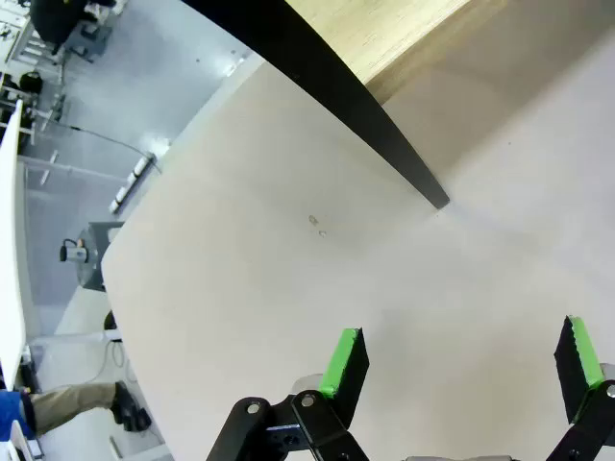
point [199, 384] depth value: 25.7 cm
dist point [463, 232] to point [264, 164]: 15.5 cm
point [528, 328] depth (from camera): 18.6 cm
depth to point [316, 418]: 8.9 cm
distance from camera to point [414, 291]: 21.3 cm
